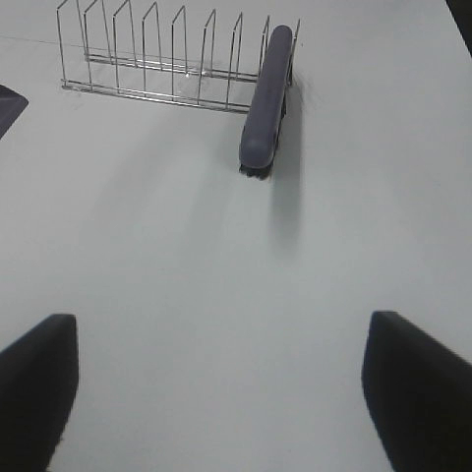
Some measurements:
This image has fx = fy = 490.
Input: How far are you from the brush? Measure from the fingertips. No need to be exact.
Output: Roughly 0.38 m.
